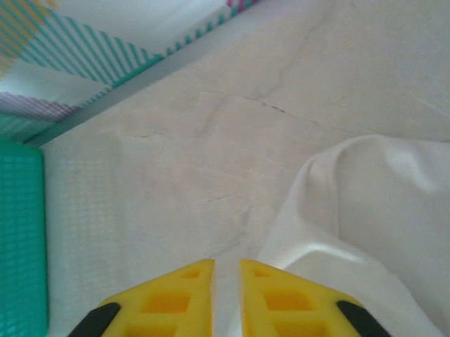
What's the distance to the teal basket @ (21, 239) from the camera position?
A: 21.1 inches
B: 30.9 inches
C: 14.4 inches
C
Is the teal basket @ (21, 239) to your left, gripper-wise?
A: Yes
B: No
A
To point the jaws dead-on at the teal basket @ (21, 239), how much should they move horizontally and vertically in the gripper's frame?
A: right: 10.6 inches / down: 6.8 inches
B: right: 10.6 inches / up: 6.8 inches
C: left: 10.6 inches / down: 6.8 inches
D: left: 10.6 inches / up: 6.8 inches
C
